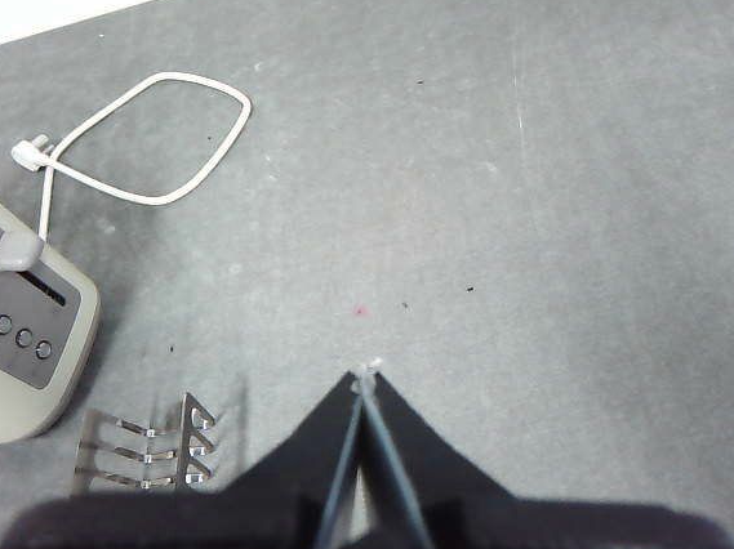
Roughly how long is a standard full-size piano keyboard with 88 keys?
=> It is about 1.2 metres long, or roughly 4 feet.
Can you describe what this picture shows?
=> A gripper points down at a mostly bare grey surface, with a pale appliance with round buttons, a white cord with a plug, and a slotted metal rack on the left side.
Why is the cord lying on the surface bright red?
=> The cord isn't red; it is white.
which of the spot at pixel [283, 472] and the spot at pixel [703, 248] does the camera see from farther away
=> spot at pixel [703, 248]
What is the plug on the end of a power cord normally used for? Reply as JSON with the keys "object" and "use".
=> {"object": "plug", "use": "connecting an electrical device to a power outlet"}
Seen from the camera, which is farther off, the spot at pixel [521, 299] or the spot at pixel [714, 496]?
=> spot at pixel [521, 299]
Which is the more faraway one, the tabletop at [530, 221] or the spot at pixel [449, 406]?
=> tabletop at [530, 221]
